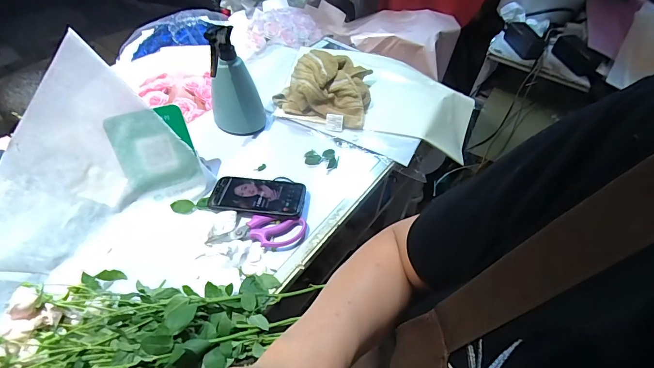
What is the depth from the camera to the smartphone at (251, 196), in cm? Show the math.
Edge pixels: (211, 192), (304, 202)
Real span across the view ≈ 16.3 cm
Apparent span = √((304 - 211)² + (202 - 192)²) = 94 px
Focal length ≈ 340 px
Depth = focal length · real span / apparent span = 340 · 16.3 / 94 = 59.0 cm
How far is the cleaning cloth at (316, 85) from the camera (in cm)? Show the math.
Edge pixels: (273, 96), (364, 119)
Real span across the view ≈ 20.6 cm
Apparent span = √((364 - 273)² + (119 - 96)²) = 94 px
Depth = focal length · real span / apparent span = 340 · 20.6 / 94 = 74.5 cm
